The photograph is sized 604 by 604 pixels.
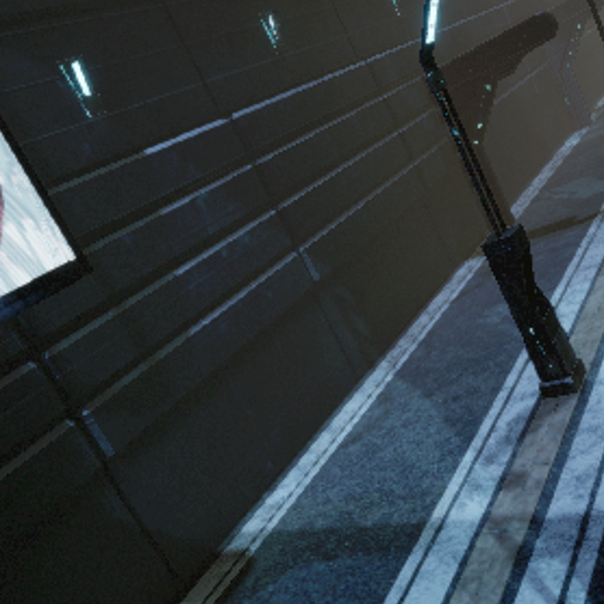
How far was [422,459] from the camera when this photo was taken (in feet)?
33.6

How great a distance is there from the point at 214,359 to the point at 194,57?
5845 mm

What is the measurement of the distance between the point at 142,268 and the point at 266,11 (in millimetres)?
7580

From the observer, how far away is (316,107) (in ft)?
51.0

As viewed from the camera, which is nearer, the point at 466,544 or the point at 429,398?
the point at 466,544

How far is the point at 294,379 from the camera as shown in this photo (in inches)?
513

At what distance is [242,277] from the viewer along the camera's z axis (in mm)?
12375

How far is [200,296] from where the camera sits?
37.8 feet

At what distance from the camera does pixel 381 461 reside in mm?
10799

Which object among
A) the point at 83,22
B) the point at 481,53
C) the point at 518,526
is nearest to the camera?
the point at 518,526

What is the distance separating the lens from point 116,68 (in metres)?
11.7

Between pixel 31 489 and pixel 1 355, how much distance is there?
1730 millimetres

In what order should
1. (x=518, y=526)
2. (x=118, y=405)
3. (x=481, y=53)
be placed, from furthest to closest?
(x=481, y=53) > (x=118, y=405) > (x=518, y=526)

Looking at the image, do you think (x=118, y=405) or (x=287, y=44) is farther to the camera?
(x=287, y=44)

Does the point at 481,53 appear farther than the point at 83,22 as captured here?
Yes

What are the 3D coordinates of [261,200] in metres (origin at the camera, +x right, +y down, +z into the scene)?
(-0.77, -1.88, 13.33)

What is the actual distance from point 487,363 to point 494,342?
0.91m

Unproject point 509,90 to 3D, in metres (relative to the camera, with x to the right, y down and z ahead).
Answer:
(7.42, -7.51, 25.48)

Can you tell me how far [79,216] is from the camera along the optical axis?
1013 cm

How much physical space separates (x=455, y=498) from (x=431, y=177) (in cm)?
1174

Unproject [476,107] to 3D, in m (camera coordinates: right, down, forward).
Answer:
(4.85, -5.34, 19.73)

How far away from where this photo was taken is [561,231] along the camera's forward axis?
17.6 meters

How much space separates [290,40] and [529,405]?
990cm
